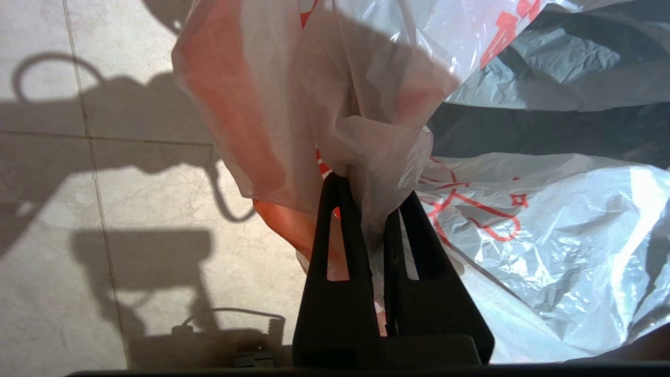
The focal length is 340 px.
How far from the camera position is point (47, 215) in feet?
1.306

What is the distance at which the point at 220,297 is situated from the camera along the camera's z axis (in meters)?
0.473

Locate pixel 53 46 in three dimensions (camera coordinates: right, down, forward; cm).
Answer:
(-27.2, -14.2, 33.3)

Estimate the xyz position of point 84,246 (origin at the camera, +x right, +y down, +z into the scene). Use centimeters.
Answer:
(-30.7, 6.6, 42.1)

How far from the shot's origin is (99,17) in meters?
0.332

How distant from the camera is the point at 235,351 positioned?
0.505 m

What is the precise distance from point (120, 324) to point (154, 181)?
0.682ft

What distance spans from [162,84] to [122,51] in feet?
0.151

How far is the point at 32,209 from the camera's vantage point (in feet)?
1.285

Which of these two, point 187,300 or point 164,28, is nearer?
point 164,28

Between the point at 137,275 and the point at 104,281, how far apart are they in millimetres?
41

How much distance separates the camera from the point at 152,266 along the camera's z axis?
441 millimetres

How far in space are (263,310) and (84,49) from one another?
378 millimetres

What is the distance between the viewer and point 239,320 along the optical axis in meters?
0.490

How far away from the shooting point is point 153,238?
43.1cm

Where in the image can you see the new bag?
(366, 104)

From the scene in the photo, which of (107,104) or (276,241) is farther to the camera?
(276,241)
